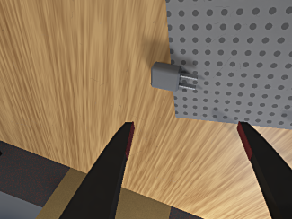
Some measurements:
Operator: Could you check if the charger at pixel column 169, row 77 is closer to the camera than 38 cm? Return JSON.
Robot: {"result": true}
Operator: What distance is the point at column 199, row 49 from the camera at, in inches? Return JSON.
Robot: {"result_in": 6.7}
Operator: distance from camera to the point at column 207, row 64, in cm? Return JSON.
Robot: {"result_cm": 17.9}
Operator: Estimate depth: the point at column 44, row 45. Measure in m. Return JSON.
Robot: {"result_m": 0.237}
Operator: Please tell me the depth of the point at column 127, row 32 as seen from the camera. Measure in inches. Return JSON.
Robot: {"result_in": 7.4}
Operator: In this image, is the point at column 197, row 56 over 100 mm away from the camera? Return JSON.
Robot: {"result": true}
